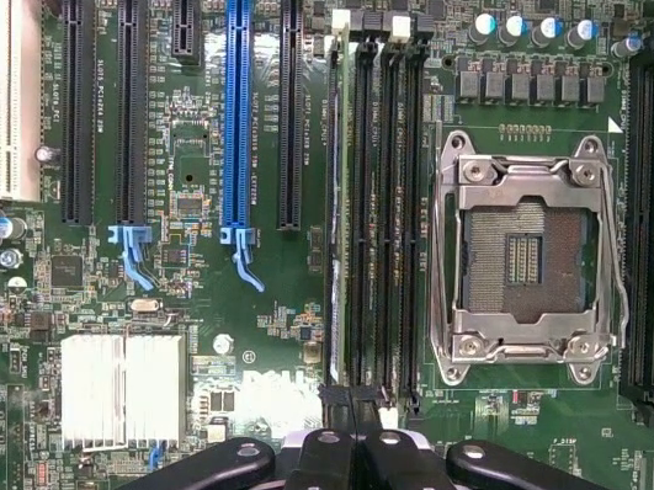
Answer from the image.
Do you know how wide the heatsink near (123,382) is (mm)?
45 mm
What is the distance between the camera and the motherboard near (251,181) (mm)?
193 mm
